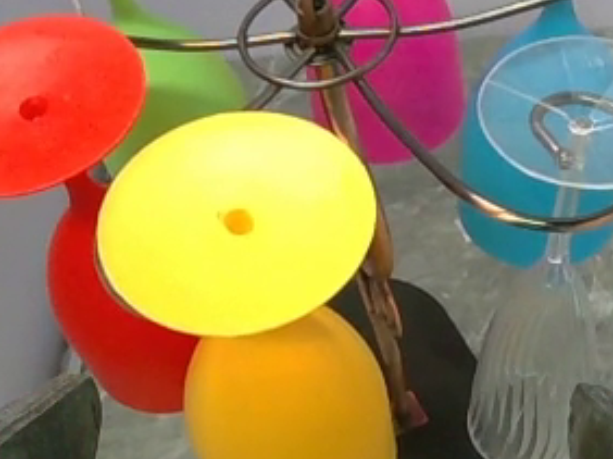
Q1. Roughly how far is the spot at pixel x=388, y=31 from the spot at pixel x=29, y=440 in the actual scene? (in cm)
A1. Roughly 21.3 centimeters

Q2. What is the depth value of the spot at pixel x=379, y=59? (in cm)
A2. Roughly 28.9 centimeters

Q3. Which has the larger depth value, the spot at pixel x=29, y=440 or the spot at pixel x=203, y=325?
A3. The spot at pixel x=203, y=325

